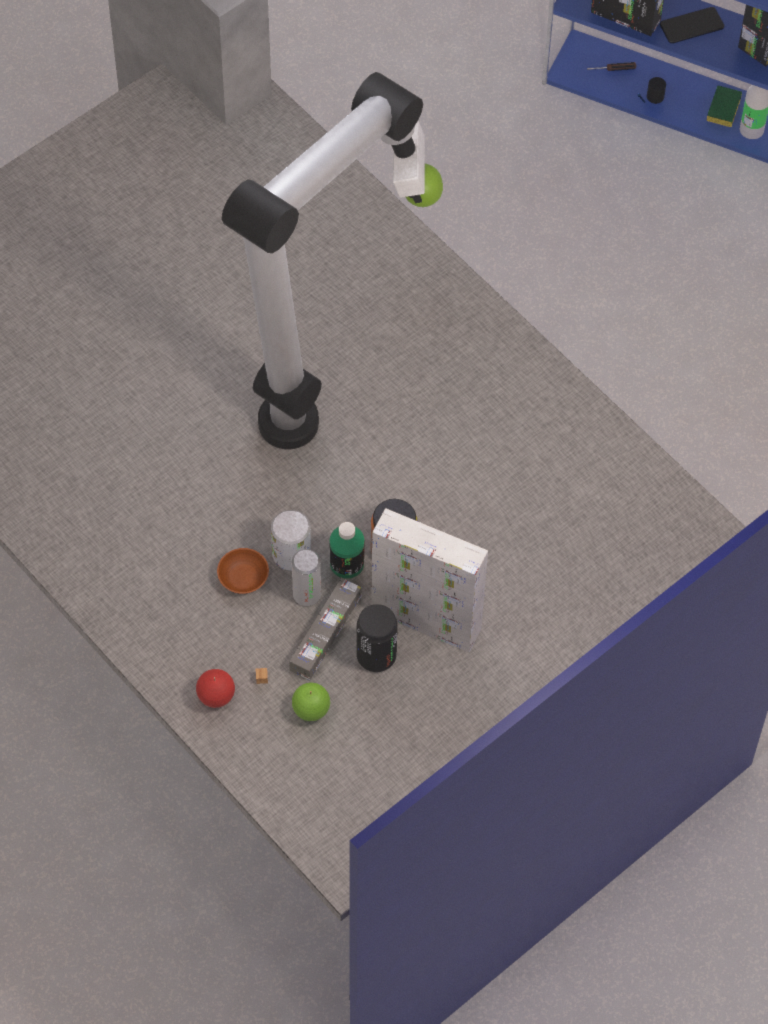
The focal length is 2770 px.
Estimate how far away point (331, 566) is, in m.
5.237
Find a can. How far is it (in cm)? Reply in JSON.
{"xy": [306, 577], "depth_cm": 510.7}
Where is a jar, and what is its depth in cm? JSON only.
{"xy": [376, 638], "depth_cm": 502.5}
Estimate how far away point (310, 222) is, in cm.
564.9
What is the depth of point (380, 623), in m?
5.034
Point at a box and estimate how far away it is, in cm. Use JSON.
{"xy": [325, 629], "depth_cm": 514.2}
